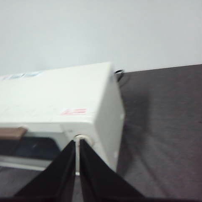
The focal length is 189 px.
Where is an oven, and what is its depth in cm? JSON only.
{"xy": [52, 109], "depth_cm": 36.7}
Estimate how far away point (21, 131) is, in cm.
36.8
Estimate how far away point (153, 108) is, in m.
0.574
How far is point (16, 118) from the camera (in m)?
0.381
